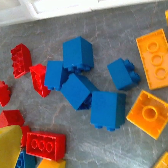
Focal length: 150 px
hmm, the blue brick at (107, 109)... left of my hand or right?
Right.
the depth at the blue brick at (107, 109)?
Around 6.5 inches.
